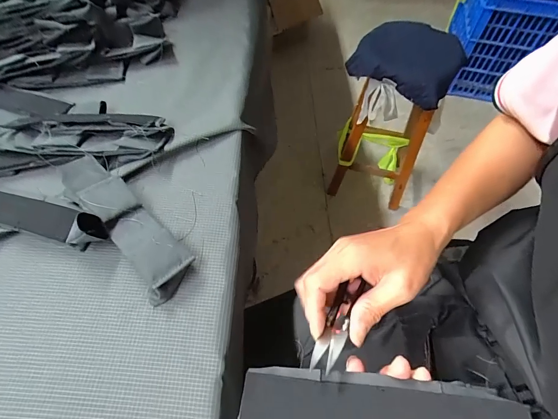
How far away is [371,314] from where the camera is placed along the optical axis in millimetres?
227

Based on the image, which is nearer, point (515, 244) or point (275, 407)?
point (275, 407)

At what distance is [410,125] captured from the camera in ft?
3.745

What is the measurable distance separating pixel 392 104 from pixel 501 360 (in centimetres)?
75.0

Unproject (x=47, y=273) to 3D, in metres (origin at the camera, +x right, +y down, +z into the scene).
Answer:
(-0.240, 0.066, 0.327)

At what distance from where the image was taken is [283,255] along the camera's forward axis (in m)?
1.222

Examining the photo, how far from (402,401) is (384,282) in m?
0.075

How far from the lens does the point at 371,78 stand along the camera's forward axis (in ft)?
2.875

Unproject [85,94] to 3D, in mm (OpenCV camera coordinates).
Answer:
(-308, -183, 505)

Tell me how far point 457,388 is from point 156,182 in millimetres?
353

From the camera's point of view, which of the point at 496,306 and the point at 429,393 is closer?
the point at 429,393

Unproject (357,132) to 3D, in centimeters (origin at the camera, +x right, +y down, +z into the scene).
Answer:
(26.0, -25.7, 105.3)

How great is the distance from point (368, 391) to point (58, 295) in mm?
304

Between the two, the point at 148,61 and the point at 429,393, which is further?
the point at 148,61

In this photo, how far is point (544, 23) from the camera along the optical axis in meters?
1.309

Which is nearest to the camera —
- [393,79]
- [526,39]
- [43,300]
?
[43,300]

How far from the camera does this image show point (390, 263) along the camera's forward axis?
227 mm

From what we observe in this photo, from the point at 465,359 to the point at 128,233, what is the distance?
1.114 feet

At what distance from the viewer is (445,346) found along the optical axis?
0.942 feet

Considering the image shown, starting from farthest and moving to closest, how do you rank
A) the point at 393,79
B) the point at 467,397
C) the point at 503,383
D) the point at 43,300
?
the point at 393,79, the point at 43,300, the point at 503,383, the point at 467,397

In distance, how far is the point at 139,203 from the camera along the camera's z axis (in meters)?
0.351

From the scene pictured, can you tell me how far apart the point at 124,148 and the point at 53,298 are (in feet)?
0.596

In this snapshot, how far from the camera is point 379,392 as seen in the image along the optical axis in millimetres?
207
